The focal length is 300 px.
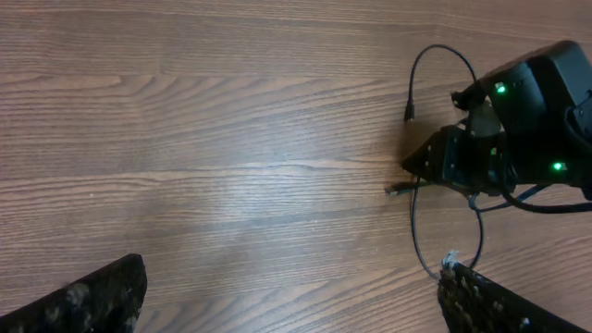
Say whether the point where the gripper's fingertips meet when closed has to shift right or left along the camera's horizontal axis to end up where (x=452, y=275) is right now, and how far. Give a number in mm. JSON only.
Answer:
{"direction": "right", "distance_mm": 48}

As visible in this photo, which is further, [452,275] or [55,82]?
[55,82]

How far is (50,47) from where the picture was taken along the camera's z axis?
35.8 centimetres

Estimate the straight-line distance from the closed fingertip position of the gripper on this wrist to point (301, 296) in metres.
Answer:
0.32

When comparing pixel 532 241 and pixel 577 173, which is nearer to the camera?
pixel 577 173

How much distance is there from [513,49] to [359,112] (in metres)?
0.35

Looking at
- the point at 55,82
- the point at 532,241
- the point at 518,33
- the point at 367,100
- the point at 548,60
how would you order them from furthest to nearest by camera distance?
the point at 518,33
the point at 532,241
the point at 367,100
the point at 55,82
the point at 548,60

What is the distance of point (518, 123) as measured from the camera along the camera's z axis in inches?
10.82

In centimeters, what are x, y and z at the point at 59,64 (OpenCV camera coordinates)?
(-28.6, -12.3, 35.8)

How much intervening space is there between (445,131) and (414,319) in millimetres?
266

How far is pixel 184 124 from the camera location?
1.258ft

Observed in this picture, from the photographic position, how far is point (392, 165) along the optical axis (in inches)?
17.69

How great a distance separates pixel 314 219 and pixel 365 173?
103 mm

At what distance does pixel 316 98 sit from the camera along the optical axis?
435 millimetres

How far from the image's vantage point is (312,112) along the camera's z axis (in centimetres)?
43.0

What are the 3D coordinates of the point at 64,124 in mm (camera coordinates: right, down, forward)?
(-273, -50, 349)

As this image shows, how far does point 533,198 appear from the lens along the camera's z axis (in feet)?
1.66

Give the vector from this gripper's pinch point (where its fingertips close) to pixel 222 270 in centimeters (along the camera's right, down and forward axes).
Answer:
(-9.1, 9.4, 27.3)

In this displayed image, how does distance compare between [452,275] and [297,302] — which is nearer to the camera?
[452,275]

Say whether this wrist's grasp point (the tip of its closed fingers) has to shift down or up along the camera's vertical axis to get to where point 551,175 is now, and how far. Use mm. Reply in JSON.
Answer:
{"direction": "up", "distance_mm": 26}

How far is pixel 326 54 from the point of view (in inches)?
17.73

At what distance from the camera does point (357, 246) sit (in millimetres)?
416

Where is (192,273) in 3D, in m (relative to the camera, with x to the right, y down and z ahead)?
(-0.125, 0.128, 0.360)

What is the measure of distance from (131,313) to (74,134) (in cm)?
34.8

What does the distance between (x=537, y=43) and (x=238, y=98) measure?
580mm

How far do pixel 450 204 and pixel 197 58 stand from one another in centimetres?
42.9

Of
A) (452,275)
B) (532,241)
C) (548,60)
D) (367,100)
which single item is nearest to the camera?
(452,275)
